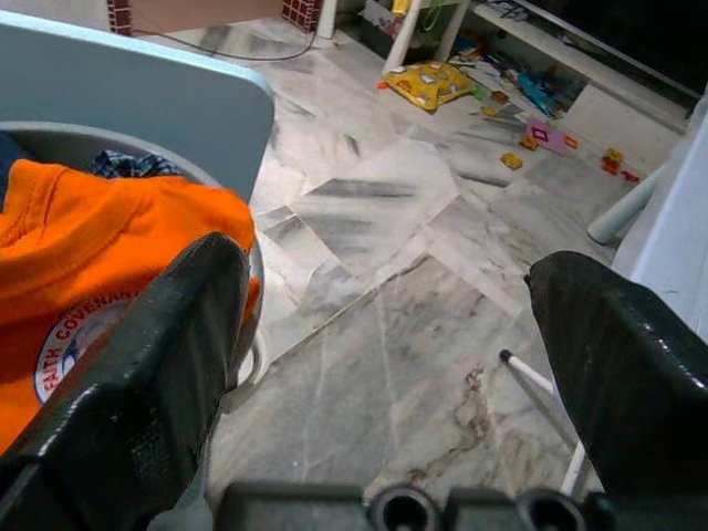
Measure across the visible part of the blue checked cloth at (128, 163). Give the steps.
Actual span ≈ 7.2 cm
Opposite edges: (91, 163), (173, 163)
Span in the image = 173 - 91 = 82 px
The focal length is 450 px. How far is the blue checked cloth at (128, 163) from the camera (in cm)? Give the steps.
Distance = focal length × actual span / span in the image = 450 × 7.2 / 82 = 39.5 cm
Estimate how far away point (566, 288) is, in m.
0.086
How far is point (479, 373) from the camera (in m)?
1.022
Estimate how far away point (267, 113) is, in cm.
43.6
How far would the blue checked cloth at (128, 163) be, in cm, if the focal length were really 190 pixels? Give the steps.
Distance = focal length × actual span / span in the image = 190 × 7.2 / 82 = 16.7 cm
